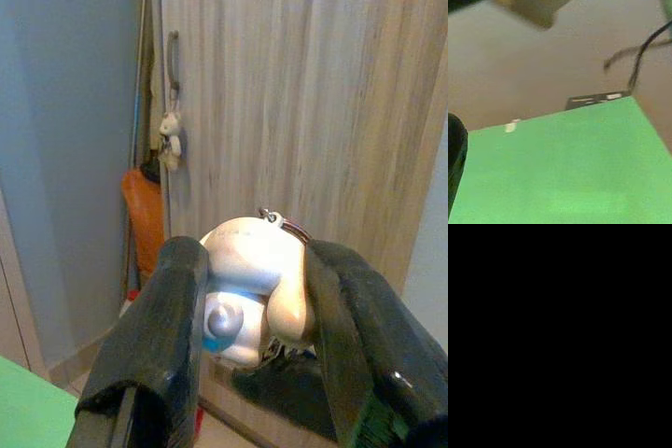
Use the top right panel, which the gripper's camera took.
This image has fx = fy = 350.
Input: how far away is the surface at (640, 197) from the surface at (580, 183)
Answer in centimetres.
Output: 8.8 centimetres.
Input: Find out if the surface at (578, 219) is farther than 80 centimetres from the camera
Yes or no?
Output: No.
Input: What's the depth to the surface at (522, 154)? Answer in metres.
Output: 0.595 metres.
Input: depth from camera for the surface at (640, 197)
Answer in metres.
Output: 0.452 metres.
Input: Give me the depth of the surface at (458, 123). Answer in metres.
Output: 0.099 metres.
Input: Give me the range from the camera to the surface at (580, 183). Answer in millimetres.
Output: 499 millimetres.
